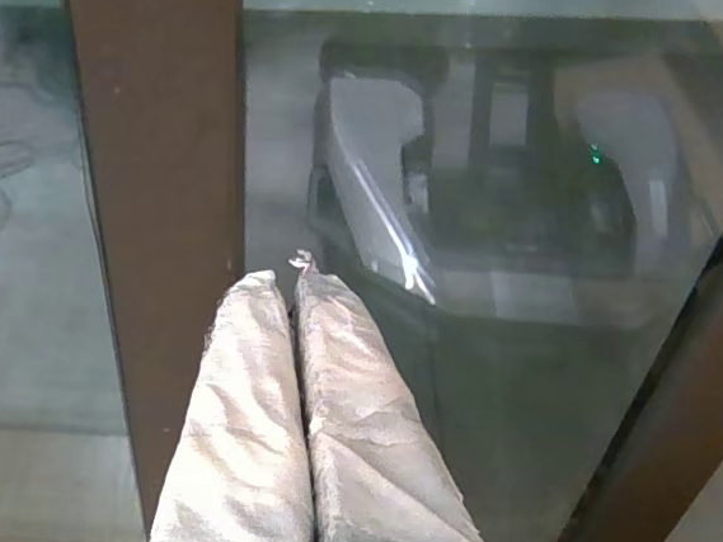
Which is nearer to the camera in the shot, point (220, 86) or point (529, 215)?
point (220, 86)

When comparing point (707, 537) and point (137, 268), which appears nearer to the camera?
point (137, 268)

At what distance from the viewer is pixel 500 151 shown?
575 millimetres

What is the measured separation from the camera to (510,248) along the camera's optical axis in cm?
63.5

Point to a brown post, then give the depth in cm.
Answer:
[162, 132], 43.7 cm

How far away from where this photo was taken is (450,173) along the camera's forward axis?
582mm

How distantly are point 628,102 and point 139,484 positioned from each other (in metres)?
0.47

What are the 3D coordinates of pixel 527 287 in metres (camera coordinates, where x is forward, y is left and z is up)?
(0.663, -0.123, -0.014)

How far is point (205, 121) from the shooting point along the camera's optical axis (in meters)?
0.43

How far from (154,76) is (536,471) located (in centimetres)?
58.3

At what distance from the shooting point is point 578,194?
1.981 feet

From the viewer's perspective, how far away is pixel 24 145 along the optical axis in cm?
48.8

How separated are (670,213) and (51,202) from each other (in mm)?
424

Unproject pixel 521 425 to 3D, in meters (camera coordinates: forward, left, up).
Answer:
(0.786, -0.143, -0.144)

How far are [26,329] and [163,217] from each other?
0.21m

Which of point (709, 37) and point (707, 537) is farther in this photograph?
point (707, 537)

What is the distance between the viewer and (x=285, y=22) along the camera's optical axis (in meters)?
0.49

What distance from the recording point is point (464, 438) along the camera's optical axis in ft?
2.60
